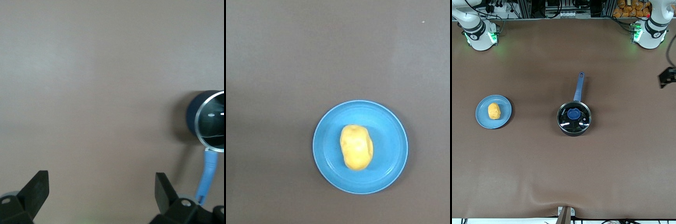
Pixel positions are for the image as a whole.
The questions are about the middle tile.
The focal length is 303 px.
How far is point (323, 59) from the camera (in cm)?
62.7
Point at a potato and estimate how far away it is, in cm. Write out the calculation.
Location: (356, 147)
Opposite edges: (351, 124), (362, 168)
Span in the image = sqrt((362 - 351)**2 + (168 - 124)**2) = 45 px
Actual span ~ 9.1 cm
Distance = focal length * actual span / span in the image = 303 * 9.1 / 45 = 61.3 cm
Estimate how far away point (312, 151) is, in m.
0.66
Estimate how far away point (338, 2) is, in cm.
60.8
